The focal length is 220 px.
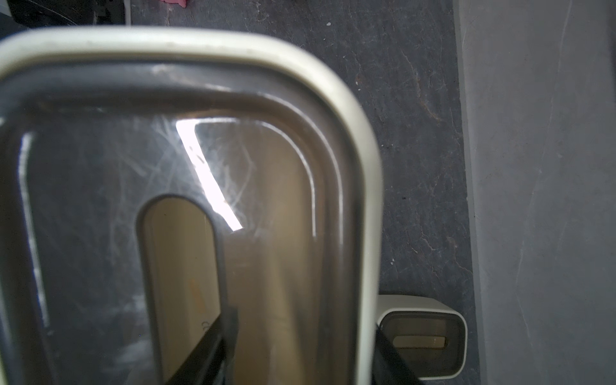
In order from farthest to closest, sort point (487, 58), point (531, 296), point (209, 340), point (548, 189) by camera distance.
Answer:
point (487, 58), point (531, 296), point (548, 189), point (209, 340)

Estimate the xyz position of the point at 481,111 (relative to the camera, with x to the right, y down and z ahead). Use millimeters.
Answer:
(424, -176, 496)

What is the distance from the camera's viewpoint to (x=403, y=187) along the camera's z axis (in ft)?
1.56

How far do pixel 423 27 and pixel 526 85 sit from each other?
236 millimetres

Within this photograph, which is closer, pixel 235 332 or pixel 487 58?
pixel 235 332

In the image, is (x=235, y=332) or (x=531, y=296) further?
(x=531, y=296)

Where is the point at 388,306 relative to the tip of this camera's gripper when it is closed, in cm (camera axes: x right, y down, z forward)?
(17.0, 14.5, 30.5)

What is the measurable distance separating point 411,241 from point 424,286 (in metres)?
0.10

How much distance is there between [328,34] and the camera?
45.1 cm

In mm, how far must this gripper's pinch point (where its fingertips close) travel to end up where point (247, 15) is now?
505

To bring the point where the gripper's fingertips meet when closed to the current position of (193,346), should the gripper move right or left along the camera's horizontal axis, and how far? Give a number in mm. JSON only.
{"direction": "left", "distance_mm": 44}

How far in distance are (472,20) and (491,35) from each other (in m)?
0.07

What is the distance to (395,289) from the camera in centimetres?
46.6

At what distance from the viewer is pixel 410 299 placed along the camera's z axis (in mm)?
443

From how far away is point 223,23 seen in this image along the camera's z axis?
0.41m

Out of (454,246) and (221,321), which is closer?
(221,321)

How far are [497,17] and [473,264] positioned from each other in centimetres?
50.2

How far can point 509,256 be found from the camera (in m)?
0.46

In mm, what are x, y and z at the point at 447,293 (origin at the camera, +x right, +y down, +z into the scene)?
(342, 213, 491)

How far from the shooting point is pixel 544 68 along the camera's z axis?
1.267ft

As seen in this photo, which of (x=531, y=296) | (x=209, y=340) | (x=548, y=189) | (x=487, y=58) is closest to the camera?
(x=209, y=340)

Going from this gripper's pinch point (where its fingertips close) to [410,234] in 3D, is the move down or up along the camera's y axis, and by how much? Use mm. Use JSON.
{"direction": "down", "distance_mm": 35}

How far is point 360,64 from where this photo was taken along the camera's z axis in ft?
1.52

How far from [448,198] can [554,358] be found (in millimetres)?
314

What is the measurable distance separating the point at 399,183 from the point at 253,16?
43.7 centimetres

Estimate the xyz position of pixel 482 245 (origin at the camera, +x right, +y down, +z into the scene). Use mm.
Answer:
(436, 116, 506)

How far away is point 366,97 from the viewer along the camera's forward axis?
0.46m
